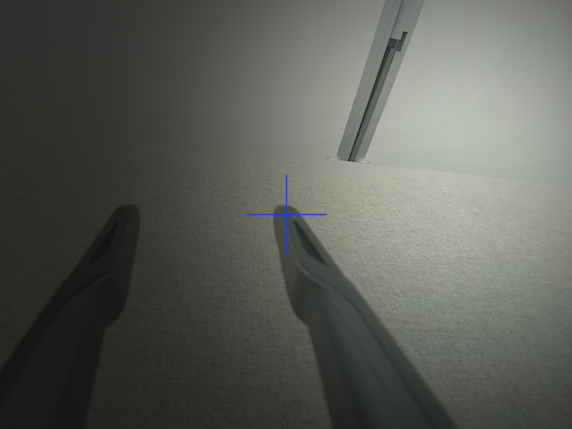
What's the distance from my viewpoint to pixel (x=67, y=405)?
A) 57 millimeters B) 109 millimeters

A

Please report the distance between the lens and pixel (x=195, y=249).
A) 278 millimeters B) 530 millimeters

A

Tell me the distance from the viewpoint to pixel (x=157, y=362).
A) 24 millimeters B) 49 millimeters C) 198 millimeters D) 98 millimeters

C

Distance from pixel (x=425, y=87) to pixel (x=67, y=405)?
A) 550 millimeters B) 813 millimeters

B

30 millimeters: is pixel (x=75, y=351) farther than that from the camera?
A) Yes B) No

A

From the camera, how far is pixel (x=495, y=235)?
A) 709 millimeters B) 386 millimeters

B

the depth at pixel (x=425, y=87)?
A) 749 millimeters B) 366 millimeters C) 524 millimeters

A

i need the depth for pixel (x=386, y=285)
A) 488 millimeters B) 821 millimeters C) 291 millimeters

C

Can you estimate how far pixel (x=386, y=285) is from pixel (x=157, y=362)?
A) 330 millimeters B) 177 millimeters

B

